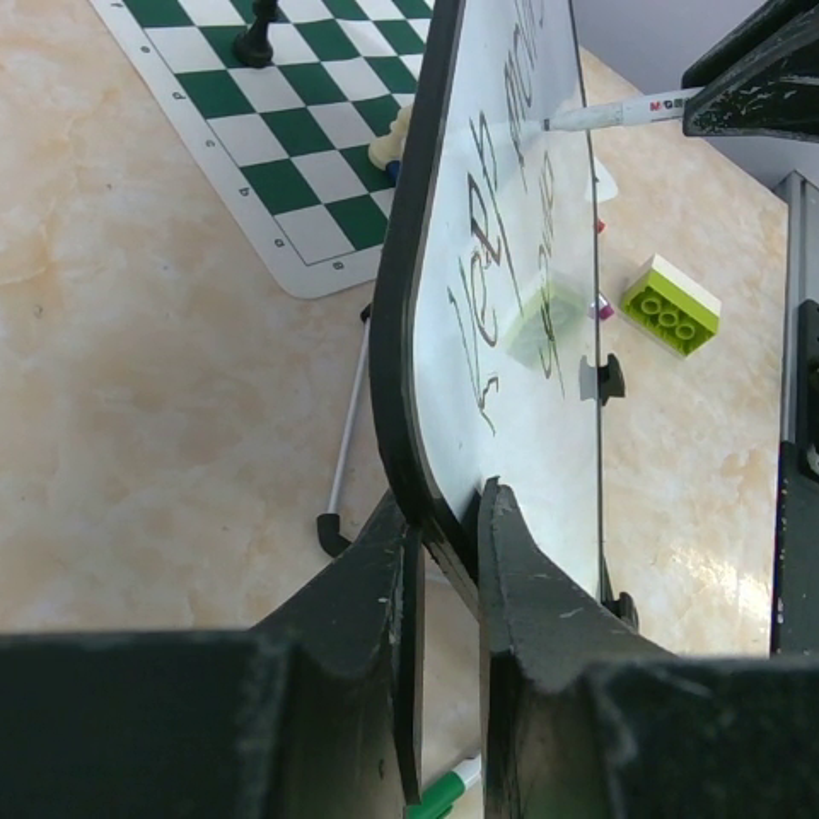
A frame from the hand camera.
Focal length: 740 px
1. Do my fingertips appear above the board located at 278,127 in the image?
No.
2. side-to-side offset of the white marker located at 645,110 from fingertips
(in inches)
The sideways correction needed to align the end effector with the white marker located at 645,110 is 2.9 in right.
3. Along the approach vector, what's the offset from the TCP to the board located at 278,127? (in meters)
The board located at 278,127 lies ahead of the gripper tips, along the gripper axis, by 0.346 m.
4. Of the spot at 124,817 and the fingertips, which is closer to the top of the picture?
The fingertips are closer to the top edge than the spot at 124,817.
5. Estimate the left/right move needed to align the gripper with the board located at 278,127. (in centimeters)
Seen from the wrist camera, the board located at 278,127 is offset from the fingertips by 10.6 cm left.
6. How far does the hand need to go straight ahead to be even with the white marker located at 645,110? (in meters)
Along the tool axis, the white marker located at 645,110 sits beyond the tool tip by 0.185 m.
